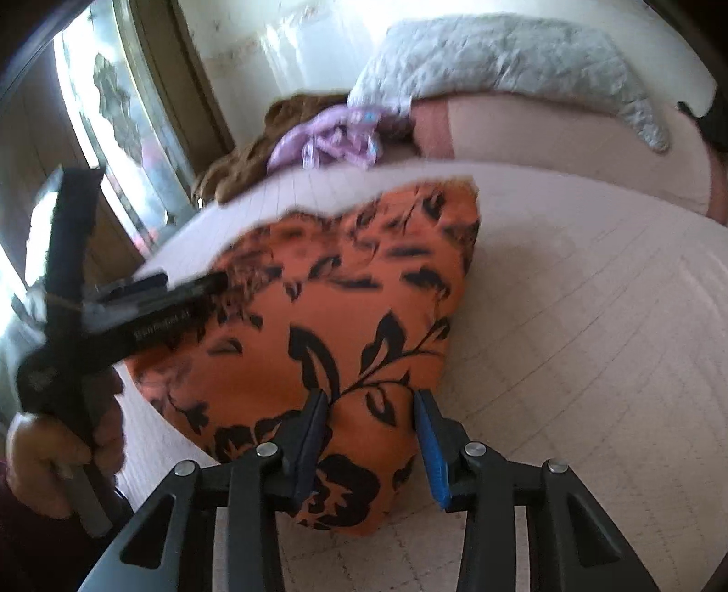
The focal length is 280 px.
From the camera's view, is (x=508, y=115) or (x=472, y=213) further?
(x=508, y=115)

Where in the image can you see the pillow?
(500, 58)

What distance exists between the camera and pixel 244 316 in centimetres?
16.8

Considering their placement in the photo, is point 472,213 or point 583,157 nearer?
point 472,213

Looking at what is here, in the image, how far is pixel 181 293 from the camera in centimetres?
13.0

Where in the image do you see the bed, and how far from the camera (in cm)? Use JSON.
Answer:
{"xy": [592, 319], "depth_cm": 16.7}

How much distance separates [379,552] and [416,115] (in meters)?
0.668

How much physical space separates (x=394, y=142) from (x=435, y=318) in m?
0.580

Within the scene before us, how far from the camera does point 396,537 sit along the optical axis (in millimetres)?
100

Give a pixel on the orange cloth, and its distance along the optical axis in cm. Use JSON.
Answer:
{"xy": [344, 329], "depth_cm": 13.7}

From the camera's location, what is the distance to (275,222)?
0.271m

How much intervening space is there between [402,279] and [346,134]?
0.473 metres

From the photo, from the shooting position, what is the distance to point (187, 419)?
0.116 meters

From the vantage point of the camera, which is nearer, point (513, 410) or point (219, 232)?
point (513, 410)

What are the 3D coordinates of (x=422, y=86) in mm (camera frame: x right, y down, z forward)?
(105, -393, 412)

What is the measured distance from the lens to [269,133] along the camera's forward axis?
0.644 metres

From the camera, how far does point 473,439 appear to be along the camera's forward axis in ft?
0.446

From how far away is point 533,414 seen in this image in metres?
0.135

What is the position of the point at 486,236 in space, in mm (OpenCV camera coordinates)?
(126, -63, 269)

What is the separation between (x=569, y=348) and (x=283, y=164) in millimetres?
665
